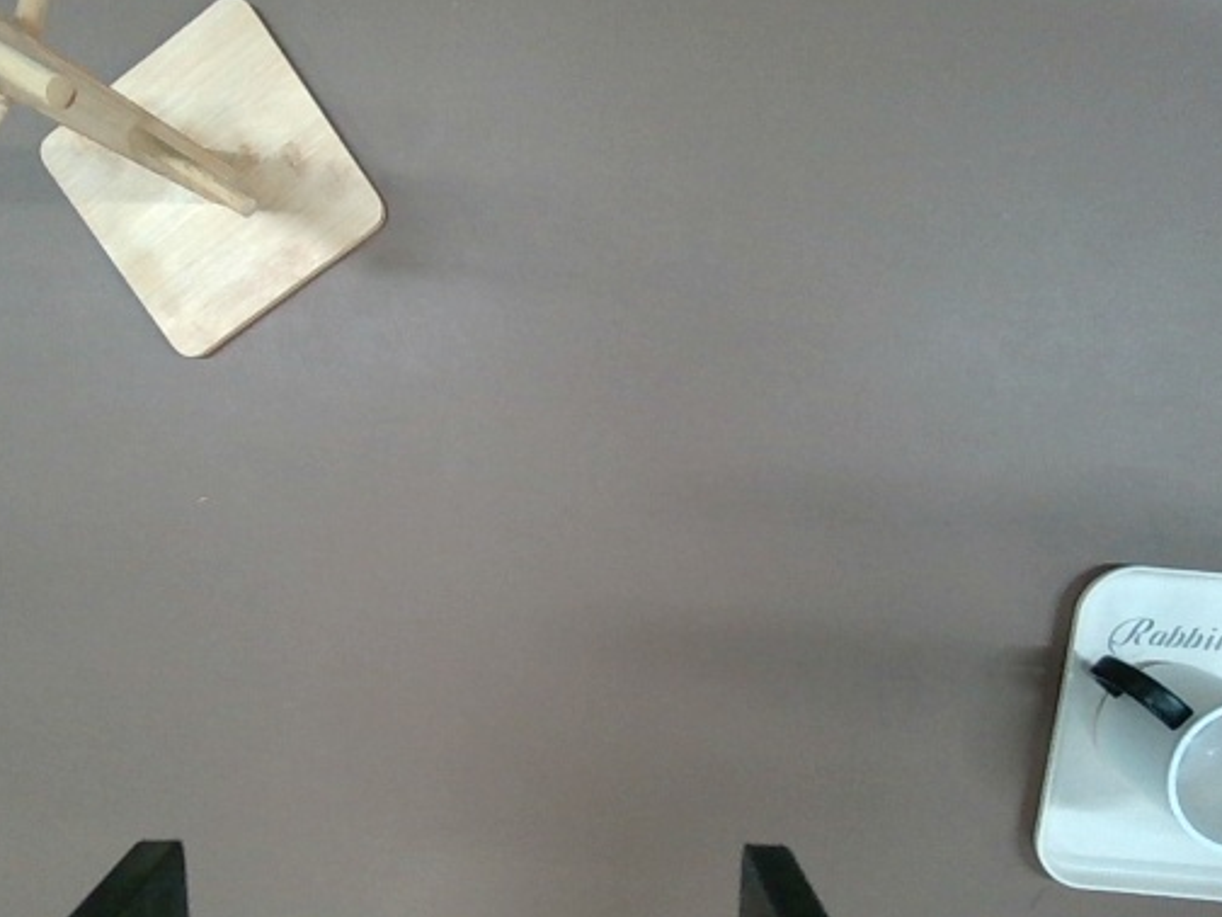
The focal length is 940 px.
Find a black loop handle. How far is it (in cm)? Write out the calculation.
Position in the image: (1114, 675)
Edge pixels: (1093, 663), (1187, 718)
Size in pixels = sqrt((1187 - 1093)^2 + (718 - 663)^2) = 109 px
Real size: about 6.7 cm
Distance = focal length * real size / size in pixels = 940 * 6.7 / 109 = 57.8 cm
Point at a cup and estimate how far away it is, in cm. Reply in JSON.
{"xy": [1174, 748], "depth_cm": 53.7}
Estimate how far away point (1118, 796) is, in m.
0.62
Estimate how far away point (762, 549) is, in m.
0.61
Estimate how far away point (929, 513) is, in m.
0.60
